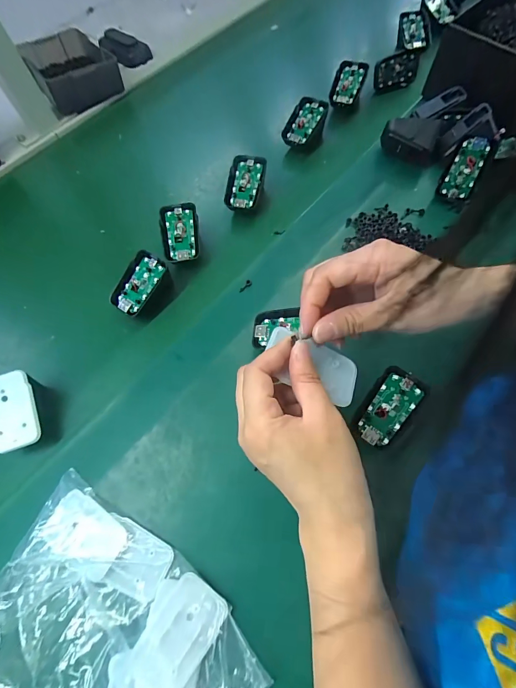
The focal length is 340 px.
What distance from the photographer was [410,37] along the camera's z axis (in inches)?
22.14

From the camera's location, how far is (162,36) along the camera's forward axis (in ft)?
2.251

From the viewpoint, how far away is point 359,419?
0.978 ft

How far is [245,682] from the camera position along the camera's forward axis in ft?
0.769

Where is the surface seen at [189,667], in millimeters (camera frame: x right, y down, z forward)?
(-48, 228, 237)

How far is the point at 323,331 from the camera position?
8.94 inches

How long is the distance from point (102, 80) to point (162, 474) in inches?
23.06

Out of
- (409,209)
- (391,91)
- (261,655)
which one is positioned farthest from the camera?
(391,91)

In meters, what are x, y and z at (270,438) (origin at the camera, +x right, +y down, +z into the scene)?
(0.007, 0.053, 0.190)

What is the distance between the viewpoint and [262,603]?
0.851 ft

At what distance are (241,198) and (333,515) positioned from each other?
1.212ft

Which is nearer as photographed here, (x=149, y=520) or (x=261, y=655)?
(x=261, y=655)

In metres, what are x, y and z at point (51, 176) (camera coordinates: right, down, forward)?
(-0.330, -0.268, 0.547)

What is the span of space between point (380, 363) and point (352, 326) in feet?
0.286

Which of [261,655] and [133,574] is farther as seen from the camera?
[133,574]

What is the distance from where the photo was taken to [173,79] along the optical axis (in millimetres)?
597

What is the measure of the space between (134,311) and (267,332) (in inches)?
5.87

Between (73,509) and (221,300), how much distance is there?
0.241m

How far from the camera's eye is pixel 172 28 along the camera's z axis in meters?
0.678

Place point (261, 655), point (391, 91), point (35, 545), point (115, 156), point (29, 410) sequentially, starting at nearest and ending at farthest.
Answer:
point (261, 655) < point (35, 545) < point (29, 410) < point (391, 91) < point (115, 156)

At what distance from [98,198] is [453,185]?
0.558 meters

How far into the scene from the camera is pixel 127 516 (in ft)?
0.942

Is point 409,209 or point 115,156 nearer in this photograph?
point 409,209
